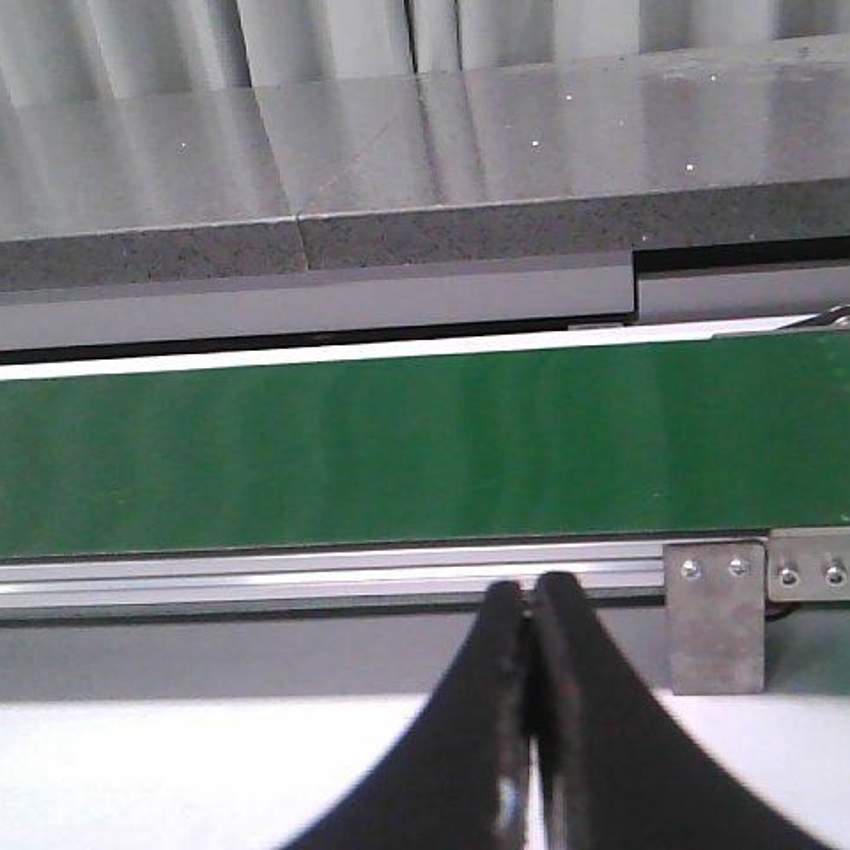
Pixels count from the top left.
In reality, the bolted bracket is 33 millimetres wide.
